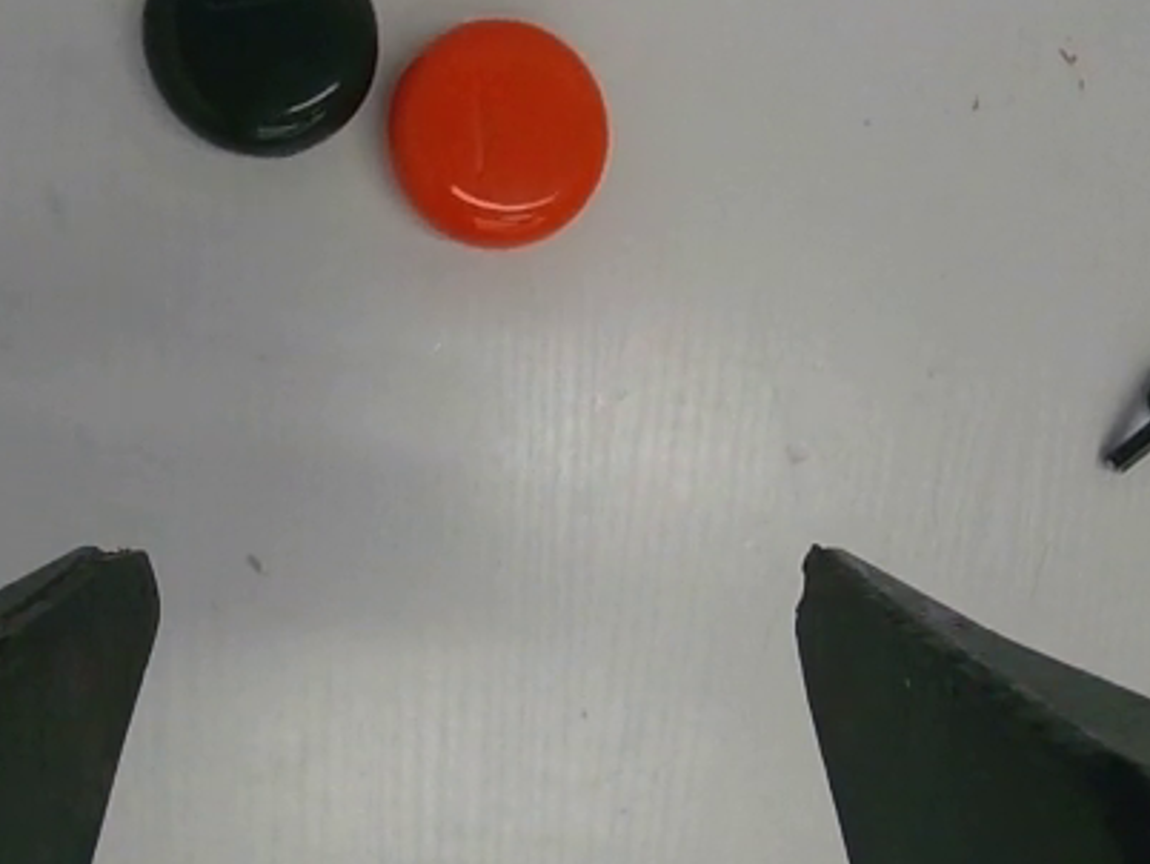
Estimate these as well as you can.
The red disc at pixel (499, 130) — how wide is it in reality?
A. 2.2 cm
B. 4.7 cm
B
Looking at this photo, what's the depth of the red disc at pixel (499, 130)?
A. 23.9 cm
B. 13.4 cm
A
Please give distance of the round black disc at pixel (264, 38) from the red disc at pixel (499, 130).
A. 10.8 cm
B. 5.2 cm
B
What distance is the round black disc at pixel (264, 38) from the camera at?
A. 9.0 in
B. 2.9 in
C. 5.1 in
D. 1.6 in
A
